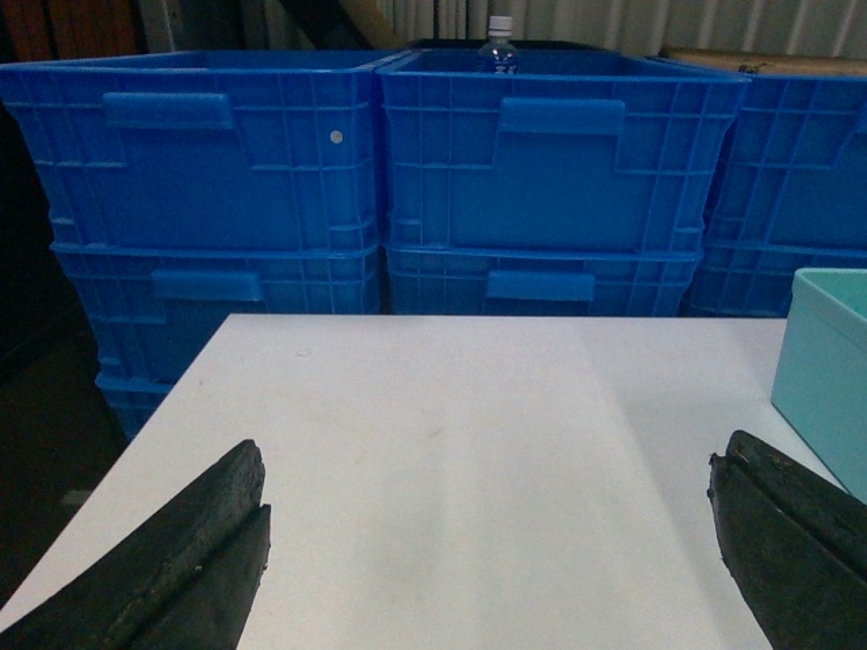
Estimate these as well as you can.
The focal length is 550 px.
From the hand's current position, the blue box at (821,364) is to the right.
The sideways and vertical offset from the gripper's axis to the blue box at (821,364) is 235 millimetres to the right and 124 millimetres down.
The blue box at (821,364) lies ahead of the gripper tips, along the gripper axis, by 218 millimetres.
